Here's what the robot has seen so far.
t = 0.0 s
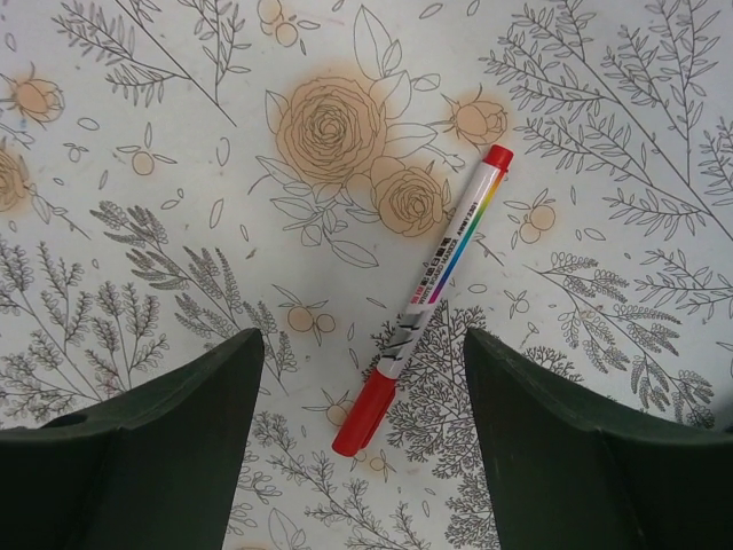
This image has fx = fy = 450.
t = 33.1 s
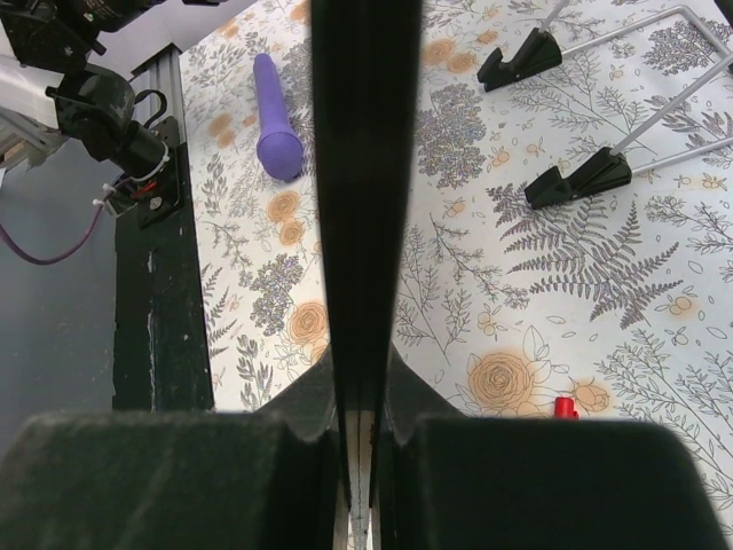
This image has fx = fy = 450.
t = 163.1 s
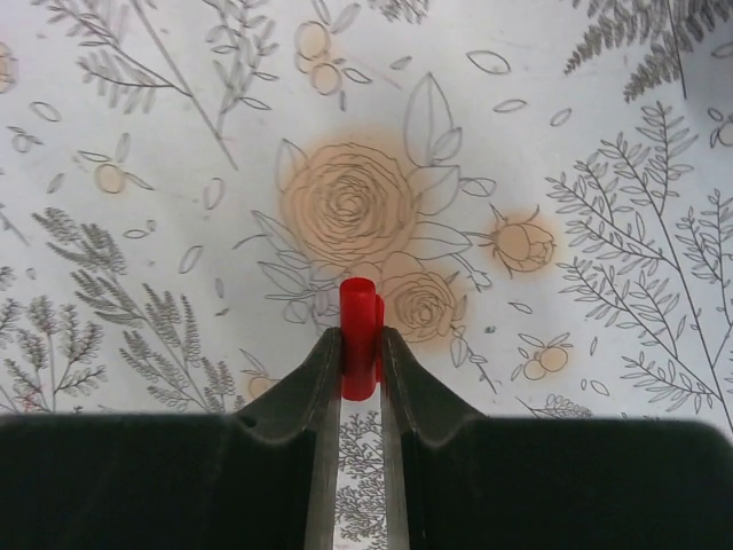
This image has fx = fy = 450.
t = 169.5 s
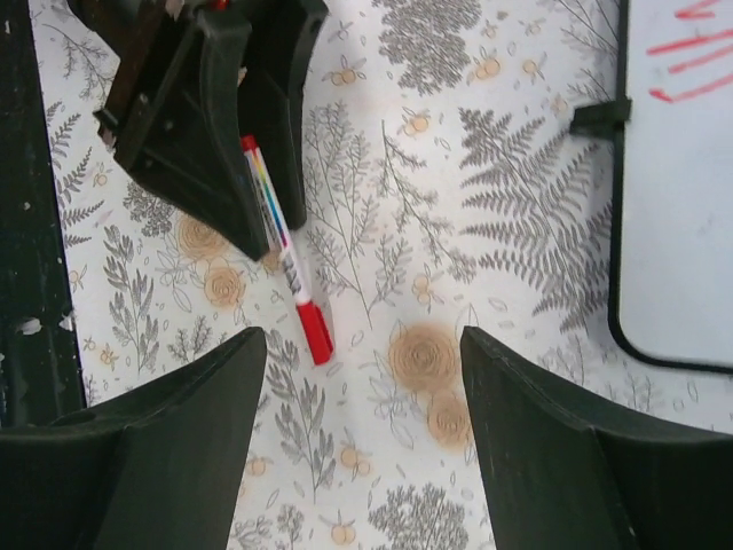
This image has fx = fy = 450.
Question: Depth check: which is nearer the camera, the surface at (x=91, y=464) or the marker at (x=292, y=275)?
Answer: surface at (x=91, y=464)

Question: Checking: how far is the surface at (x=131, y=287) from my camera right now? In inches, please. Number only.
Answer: 12

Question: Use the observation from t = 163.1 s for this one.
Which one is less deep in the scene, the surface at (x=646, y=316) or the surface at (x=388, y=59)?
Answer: surface at (x=388, y=59)

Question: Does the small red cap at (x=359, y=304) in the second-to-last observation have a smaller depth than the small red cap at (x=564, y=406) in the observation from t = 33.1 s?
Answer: yes

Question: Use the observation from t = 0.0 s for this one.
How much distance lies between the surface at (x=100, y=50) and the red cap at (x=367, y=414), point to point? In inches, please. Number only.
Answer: 7

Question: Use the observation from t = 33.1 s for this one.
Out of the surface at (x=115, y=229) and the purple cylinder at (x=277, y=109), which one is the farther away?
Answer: surface at (x=115, y=229)

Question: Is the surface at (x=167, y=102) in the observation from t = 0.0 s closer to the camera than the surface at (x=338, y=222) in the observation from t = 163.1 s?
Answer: no

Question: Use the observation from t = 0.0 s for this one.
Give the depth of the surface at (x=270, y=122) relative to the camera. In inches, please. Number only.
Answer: 7

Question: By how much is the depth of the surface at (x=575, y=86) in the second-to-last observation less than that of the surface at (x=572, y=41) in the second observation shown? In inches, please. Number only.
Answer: 11

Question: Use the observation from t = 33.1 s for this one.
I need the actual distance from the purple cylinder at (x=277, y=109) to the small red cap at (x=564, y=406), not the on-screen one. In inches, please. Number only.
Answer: 16

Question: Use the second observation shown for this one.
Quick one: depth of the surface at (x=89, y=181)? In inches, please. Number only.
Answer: 28

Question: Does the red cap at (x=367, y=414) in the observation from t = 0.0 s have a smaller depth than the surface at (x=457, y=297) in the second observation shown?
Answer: yes

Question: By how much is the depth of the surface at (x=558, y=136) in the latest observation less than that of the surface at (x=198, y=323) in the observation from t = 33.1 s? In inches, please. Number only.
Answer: 7

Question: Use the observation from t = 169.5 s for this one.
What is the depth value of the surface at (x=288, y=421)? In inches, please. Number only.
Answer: 11

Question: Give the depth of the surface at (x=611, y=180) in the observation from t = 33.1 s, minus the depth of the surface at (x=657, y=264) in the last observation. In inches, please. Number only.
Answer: 4

